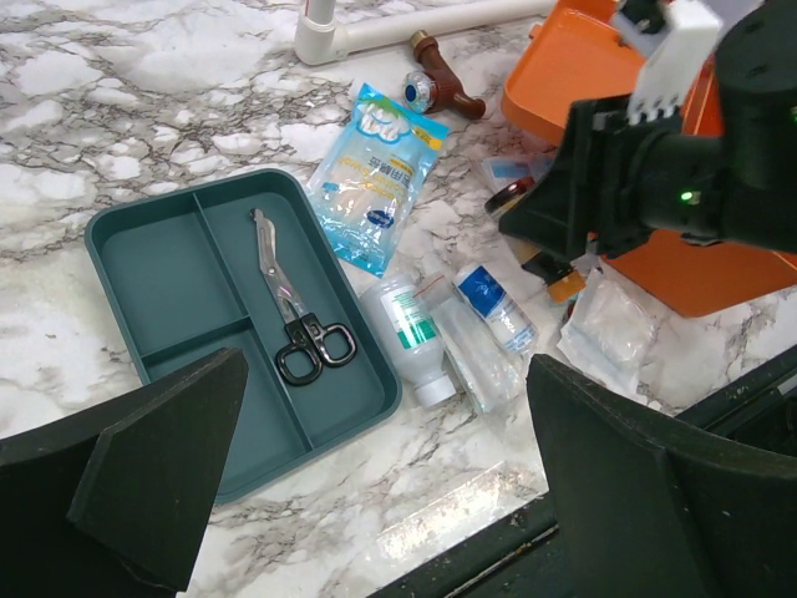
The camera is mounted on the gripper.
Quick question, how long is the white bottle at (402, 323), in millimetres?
99 millimetres
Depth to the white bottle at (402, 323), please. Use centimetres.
36.0 centimetres
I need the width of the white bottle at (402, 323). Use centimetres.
3.9 centimetres
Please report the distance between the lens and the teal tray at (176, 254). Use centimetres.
36.4 centimetres
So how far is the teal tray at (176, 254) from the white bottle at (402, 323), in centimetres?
17.7 centimetres
